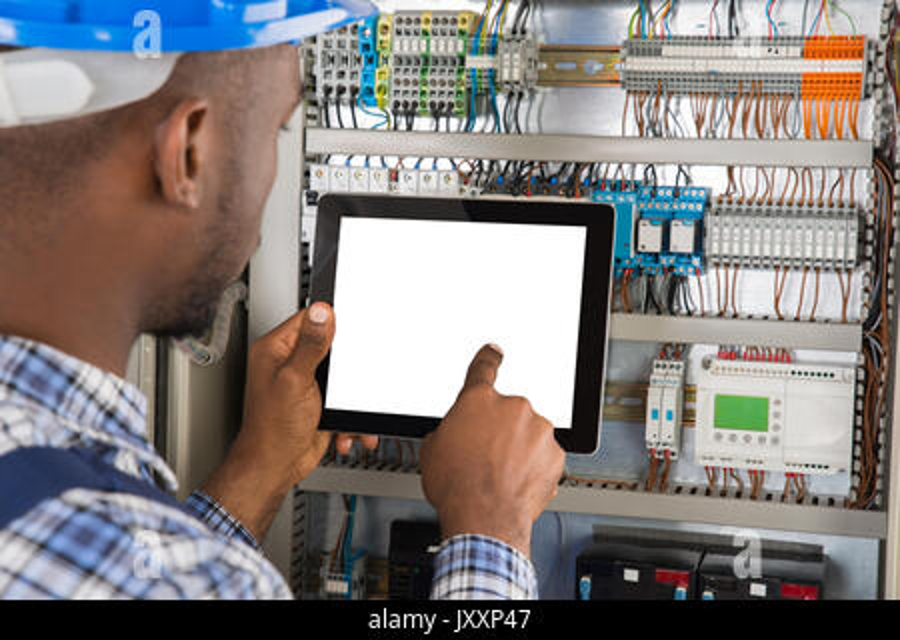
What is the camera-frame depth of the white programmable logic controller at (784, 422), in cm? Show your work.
Edge pixels: (695, 414), (853, 414)
Actual span parallel to the image plane ~ 35.6 cm
Span in the image = 853 - 695 = 158 px
Focal length ~ 960 px
Depth = focal length * actual span / span in the image = 960 * 35.6 / 158 = 216.3 cm
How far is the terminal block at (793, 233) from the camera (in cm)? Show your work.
Edge pixels: (705, 234), (864, 238)
Actual span parallel to the image plane ~ 35.8 cm
Span in the image = sqrt((864 - 705)**2 + (238 - 234)**2) = 159 px
Depth = focal length * actual span / span in the image = 960 * 35.8 / 159 = 216.2 cm
